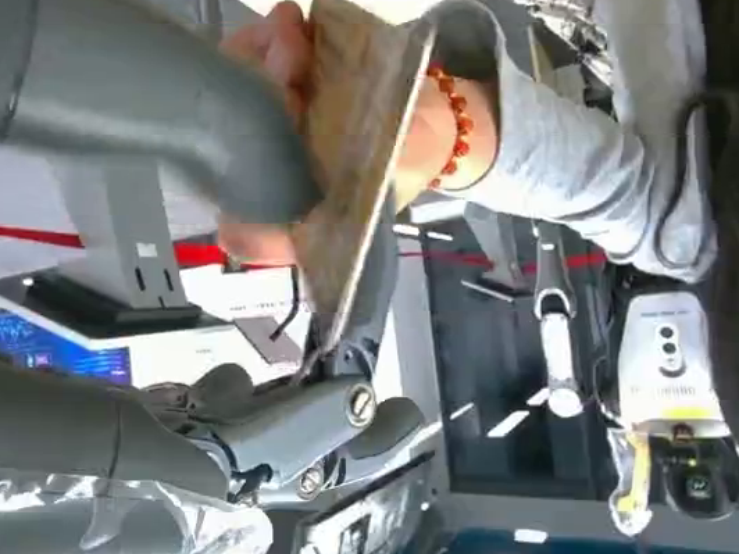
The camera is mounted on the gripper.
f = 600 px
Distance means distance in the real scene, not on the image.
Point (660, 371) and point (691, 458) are 0.30 m apart.
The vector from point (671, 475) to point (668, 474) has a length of 0.01 m.
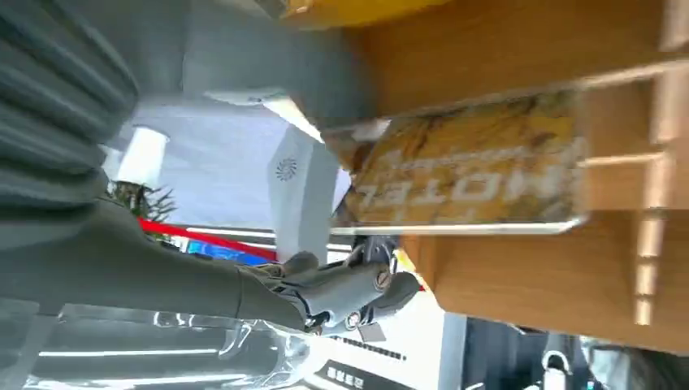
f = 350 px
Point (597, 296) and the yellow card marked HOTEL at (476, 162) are 0.13 m apart.
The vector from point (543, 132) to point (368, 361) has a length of 5.79 m.
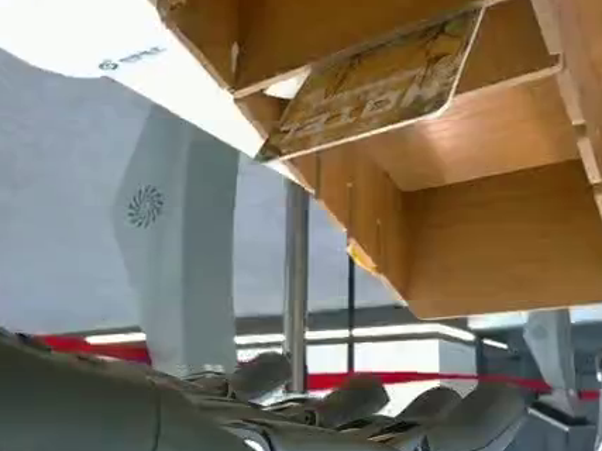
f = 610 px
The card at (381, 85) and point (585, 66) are 0.08 m apart.
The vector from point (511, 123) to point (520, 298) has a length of 0.07 m.
